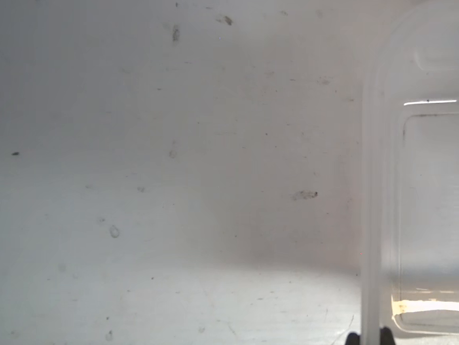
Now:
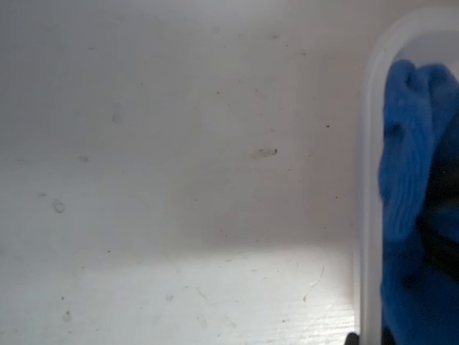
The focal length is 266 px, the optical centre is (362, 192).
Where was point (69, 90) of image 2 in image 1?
[135, 126]
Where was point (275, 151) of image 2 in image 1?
[315, 194]
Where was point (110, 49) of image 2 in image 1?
[175, 90]
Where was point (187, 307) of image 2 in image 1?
[217, 341]
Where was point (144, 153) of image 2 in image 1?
[193, 188]
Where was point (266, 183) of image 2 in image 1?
[304, 225]
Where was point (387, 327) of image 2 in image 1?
moved
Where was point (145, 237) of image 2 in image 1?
[186, 268]
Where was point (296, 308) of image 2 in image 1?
out of view
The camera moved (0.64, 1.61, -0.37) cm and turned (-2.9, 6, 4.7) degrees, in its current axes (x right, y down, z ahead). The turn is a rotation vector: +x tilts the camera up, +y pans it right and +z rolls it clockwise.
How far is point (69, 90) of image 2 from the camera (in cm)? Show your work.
Same point in image 1: (135, 126)
Lens distortion: small, but non-square pixels can throw off triangulation
Estimated depth ≈ 11.9 cm
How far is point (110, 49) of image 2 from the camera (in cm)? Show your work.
Same point in image 1: (175, 90)
Lens distortion: small, but non-square pixels can throw off triangulation
Estimated depth ≈ 12.0 cm
